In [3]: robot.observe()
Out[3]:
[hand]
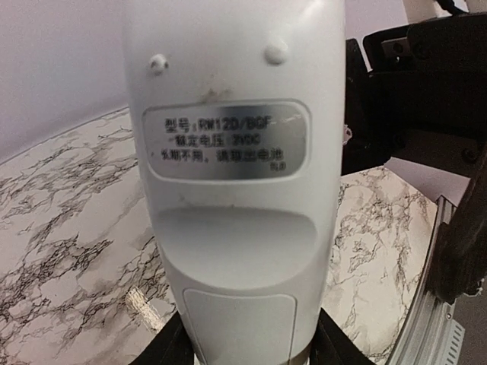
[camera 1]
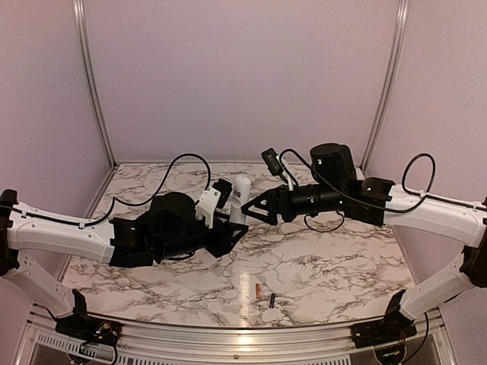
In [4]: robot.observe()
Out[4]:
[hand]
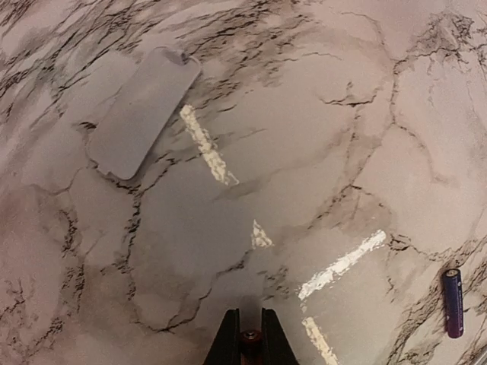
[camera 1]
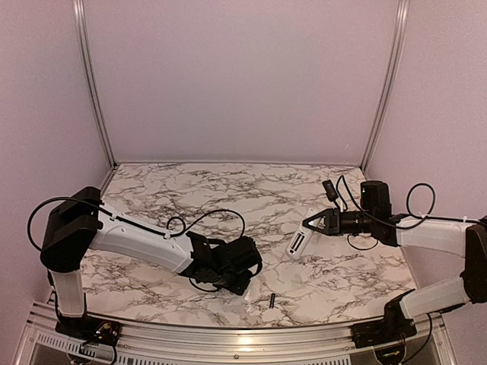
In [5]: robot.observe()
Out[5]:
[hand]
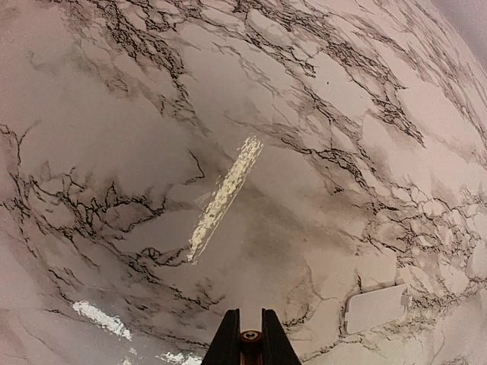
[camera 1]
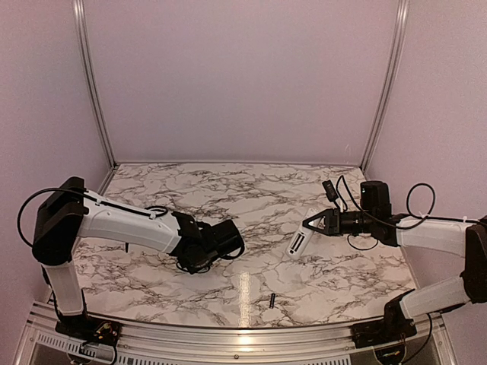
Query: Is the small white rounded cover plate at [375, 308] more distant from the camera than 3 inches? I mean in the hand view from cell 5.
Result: yes
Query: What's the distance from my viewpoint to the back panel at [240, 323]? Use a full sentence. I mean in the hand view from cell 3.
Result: The back panel at [240, 323] is at a depth of 2.3 inches.
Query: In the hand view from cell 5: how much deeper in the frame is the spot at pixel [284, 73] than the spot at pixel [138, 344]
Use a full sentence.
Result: The distance from the camera to the spot at pixel [284, 73] minus the distance to the spot at pixel [138, 344] comes out to 1.9 inches.
